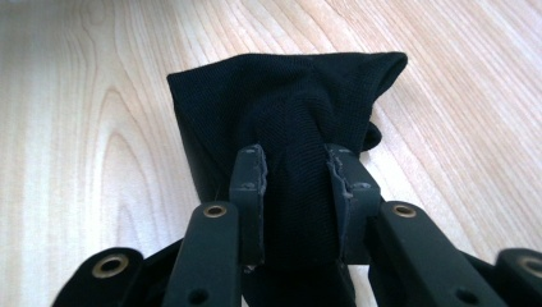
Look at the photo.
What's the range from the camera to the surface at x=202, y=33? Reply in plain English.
From the viewpoint of this photo, the surface at x=202, y=33 is 6 inches away.
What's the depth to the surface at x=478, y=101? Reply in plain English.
The surface at x=478, y=101 appears at a camera distance of 5 inches.
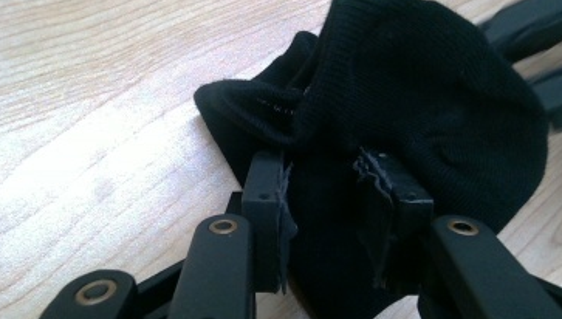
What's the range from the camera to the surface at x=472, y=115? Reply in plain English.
From the viewpoint of this photo, the surface at x=472, y=115 is 3 inches away.
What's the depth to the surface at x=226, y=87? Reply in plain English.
The surface at x=226, y=87 appears at a camera distance of 4 inches.
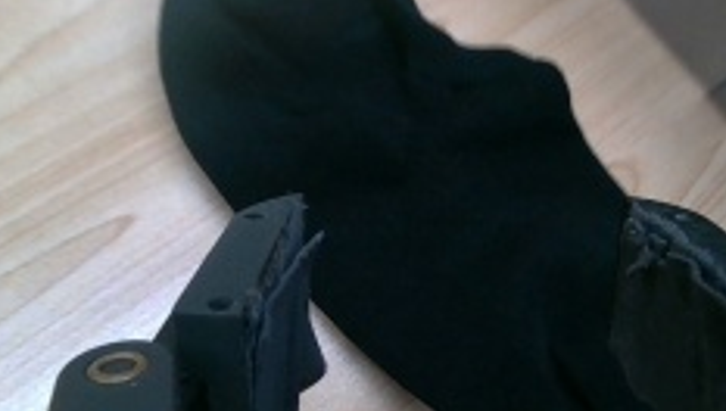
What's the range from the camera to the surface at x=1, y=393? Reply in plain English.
From the viewpoint of this photo, the surface at x=1, y=393 is 6 inches away.
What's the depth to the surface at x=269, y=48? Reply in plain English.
The surface at x=269, y=48 appears at a camera distance of 7 inches.
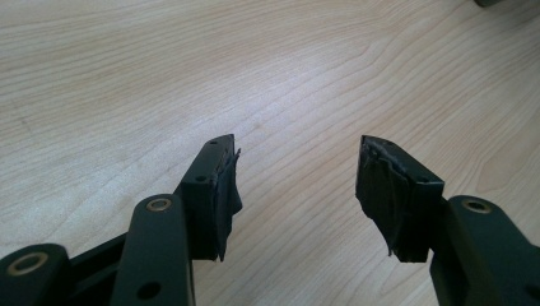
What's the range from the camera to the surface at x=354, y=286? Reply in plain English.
From the viewpoint of this photo, the surface at x=354, y=286 is 6 inches away.
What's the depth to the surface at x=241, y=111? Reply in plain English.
The surface at x=241, y=111 appears at a camera distance of 6 inches.
